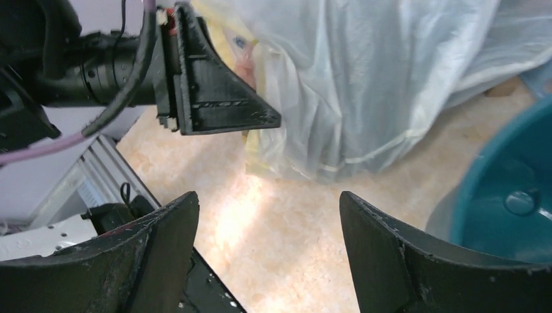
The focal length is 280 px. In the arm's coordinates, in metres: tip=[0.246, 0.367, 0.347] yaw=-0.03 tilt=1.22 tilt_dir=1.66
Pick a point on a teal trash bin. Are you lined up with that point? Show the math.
Teal trash bin: at (491, 218)
Going straight down, the gripper lands at: (335, 235)
Offset right in the picture ≈ 0.216 m
Offset up in the picture ≈ 0.016 m
Picture right, in the arm's axes = (cos(yaw), sin(yaw)) = (cos(-0.03), sin(-0.03)) = (1.000, -0.030)
Picture up, in the arm's axes = (-sin(yaw), cos(yaw)) = (0.030, 1.000)
Move = offset right × picture right + offset up × picture up = 0.216 × (1.000, -0.030) + 0.016 × (0.030, 1.000) = (0.216, 0.010) m
Goal = tip + move = (0.246, 0.367) + (0.216, 0.010) = (0.462, 0.377) m
Distance to move = √(0.216² + 0.010²) = 0.216 m
Lined up (within 0.02 m)? 0.216 ≥ 0.02, so no
